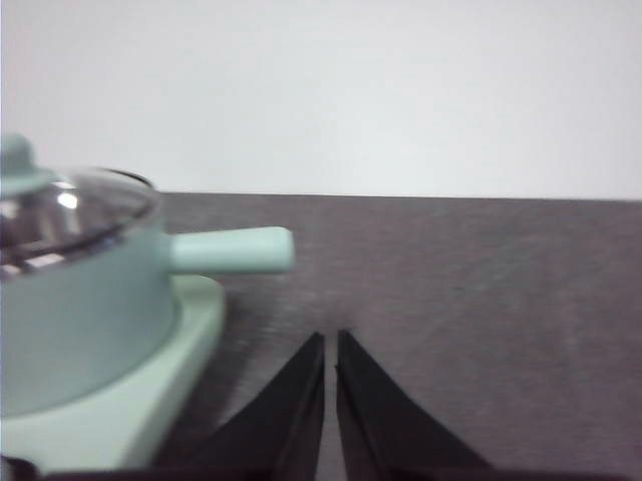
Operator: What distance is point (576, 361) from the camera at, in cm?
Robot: That's 35.7 cm.
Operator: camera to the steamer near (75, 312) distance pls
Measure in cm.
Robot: About 23.9 cm.
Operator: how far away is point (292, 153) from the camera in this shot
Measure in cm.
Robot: Roughly 74.4 cm.
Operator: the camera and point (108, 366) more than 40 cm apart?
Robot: No
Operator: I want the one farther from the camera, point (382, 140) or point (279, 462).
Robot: My answer is point (382, 140).
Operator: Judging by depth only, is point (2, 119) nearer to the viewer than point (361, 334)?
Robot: No
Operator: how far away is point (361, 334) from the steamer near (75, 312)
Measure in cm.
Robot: I'd say 23.0 cm.
